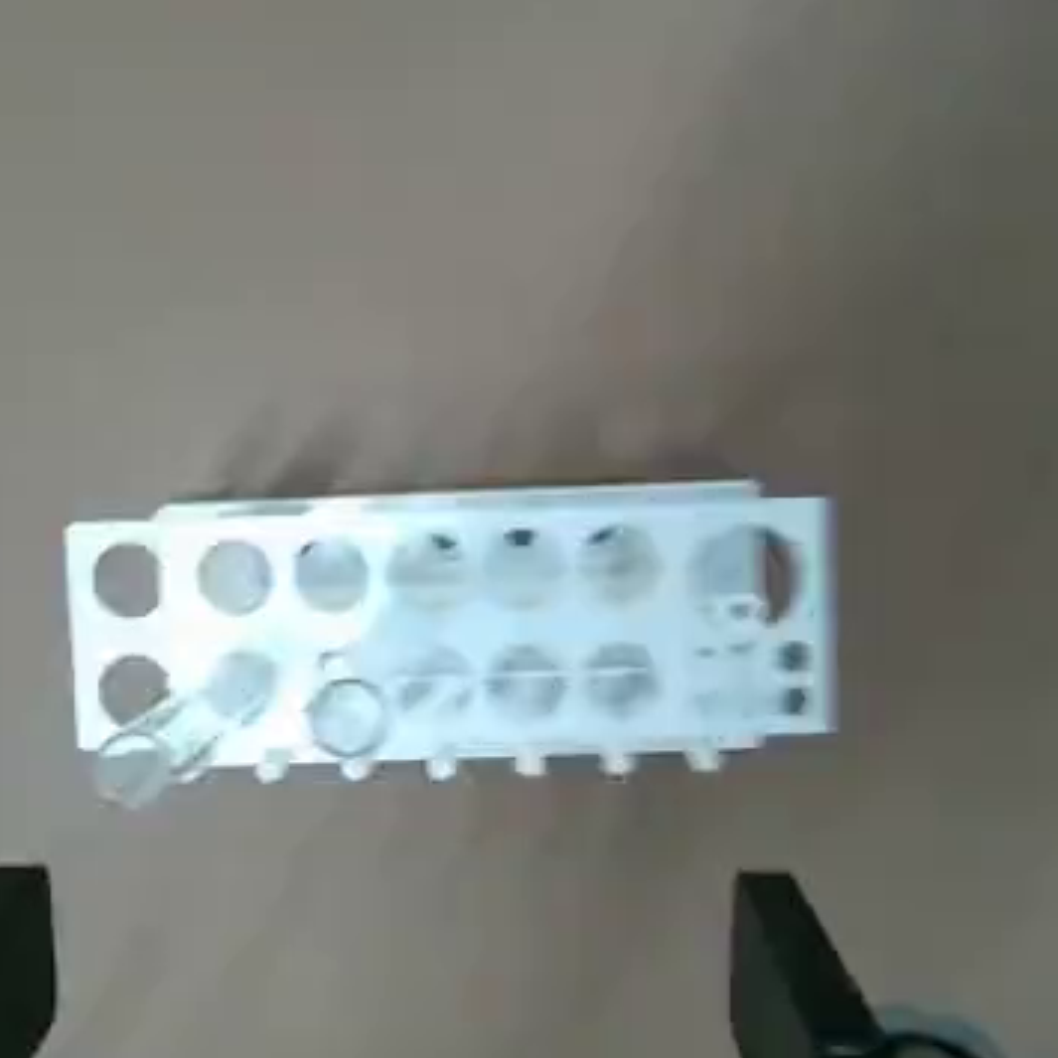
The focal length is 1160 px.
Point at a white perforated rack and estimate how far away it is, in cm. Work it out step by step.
Location: (448, 627)
Opposite edges: (73, 660), (832, 612)
Apparent size = sqrt((832 - 73)**2 + (660 - 612)**2) = 761 px
Actual size ~ 22.5 cm
Distance from the camera = focal length * actual size / apparent size = 1160 * 22.5 / 761 = 34.3 cm
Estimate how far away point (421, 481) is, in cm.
43.3
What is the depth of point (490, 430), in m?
0.431
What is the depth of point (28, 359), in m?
0.436
